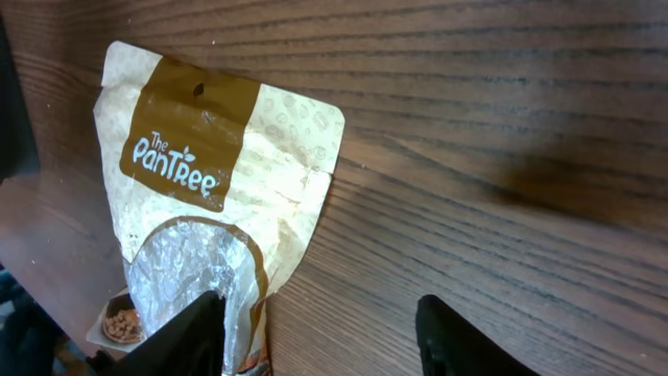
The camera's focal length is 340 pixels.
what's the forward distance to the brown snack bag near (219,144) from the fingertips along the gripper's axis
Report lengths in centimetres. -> 7.9 centimetres
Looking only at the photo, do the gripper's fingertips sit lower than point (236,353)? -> no
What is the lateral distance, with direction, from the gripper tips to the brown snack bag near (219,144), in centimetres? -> 5.2 centimetres left
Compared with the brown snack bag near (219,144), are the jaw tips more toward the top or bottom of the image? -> bottom
